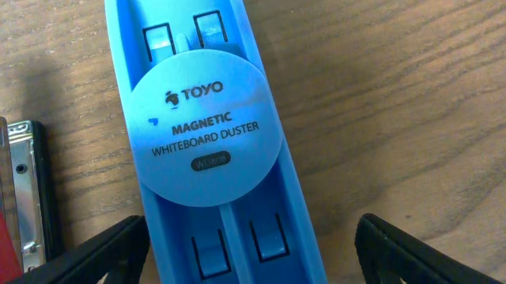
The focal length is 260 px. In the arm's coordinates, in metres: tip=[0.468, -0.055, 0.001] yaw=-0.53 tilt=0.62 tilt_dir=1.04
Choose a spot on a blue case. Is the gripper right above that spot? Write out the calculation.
Blue case: at (227, 216)
Going straight down, the gripper lands at: (250, 234)
Error right in the picture ≈ -0.007 m
Error up in the picture ≈ 0.008 m
Picture right, in the arm's axes = (cos(yaw), sin(yaw)) = (cos(-0.53), sin(-0.53)) = (0.863, -0.506)
Picture up, in the arm's axes = (-sin(yaw), cos(yaw)) = (0.506, 0.863)
Move = error right * picture right + error up * picture up = -0.007 * (0.863, -0.506) + 0.008 * (0.506, 0.863) = (-0.002, 0.010) m
Goal = tip + move = (0.468, -0.055) + (-0.002, 0.010) = (0.466, -0.045) m
Length of the move = sqrt((-0.002)^2 + 0.010^2) = 0.010 m
Lined up (within 0.02 m)? 0.010 < 0.02, so yes
